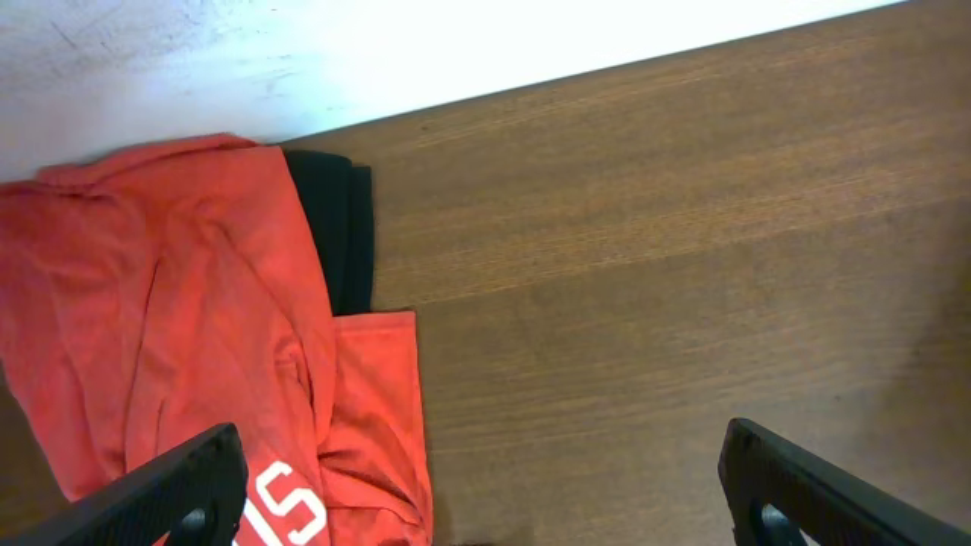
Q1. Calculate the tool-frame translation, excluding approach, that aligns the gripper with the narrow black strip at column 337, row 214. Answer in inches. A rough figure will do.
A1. 4 to the left and 2 down

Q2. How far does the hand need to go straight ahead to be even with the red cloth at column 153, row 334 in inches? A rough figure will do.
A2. 8

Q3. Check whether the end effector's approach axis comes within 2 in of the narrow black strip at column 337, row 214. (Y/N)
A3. N.

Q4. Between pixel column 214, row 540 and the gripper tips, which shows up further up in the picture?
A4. The gripper tips.

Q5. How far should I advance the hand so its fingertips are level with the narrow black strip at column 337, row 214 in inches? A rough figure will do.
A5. 11

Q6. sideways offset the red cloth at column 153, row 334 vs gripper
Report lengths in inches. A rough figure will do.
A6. 9 to the left

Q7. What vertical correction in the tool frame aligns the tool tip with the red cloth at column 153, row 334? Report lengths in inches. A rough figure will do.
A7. 4 down

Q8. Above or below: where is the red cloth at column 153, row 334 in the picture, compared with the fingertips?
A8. Above.

